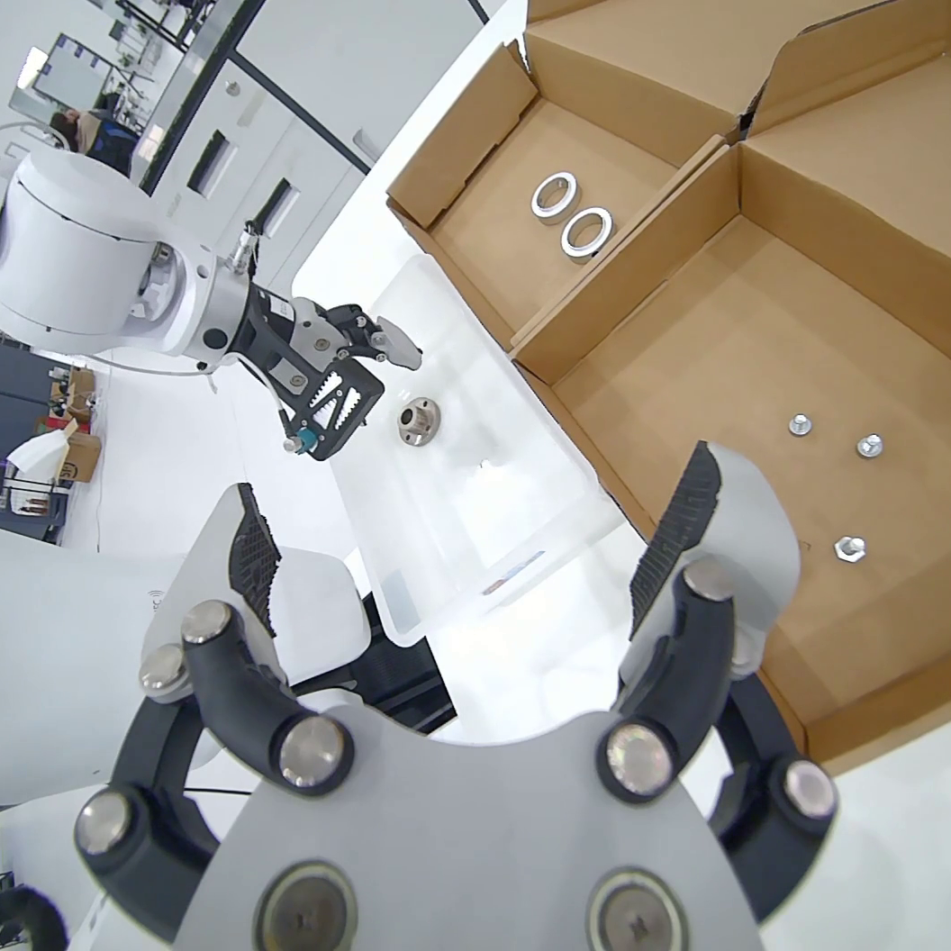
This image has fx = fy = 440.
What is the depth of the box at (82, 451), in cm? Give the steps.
Physical size ≈ 42.6 cm
Endpoints: (75, 481), (87, 434)
Apparent size = sqrt((87 - 75)^2 + (481 - 434)^2) = 49 px
Distance from the camera = focal length * physical size / apparent size = 440 * 42.6 / 49 = 382.5 cm
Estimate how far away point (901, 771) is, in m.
0.21
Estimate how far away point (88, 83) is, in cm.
355.1
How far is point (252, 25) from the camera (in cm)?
66.1
